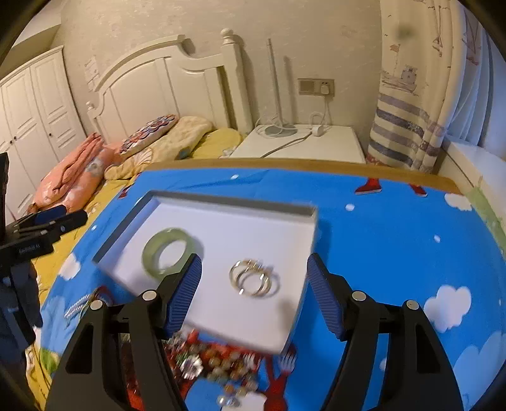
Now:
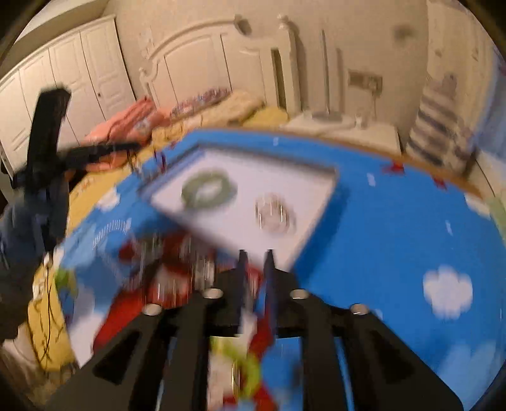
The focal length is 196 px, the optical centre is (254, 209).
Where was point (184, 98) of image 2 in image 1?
[132, 130]
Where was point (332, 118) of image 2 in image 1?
[286, 130]
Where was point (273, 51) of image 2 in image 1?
[218, 68]
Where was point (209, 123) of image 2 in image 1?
[160, 156]
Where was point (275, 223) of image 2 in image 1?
[256, 286]
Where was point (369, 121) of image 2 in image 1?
[324, 127]
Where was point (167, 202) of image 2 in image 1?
[127, 273]
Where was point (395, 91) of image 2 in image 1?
[348, 93]
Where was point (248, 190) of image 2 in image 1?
[216, 246]
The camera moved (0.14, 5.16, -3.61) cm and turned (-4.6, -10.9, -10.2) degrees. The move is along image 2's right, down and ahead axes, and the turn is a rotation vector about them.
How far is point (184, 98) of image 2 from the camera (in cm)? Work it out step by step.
Match in image 1: (132, 130)
Lens distortion: too large to triangulate
Depth by eye ≈ 133.1 cm
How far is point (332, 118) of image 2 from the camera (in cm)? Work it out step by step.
Match in image 1: (286, 130)
Lens distortion: too large to triangulate
Depth by eye ≈ 79.7 cm
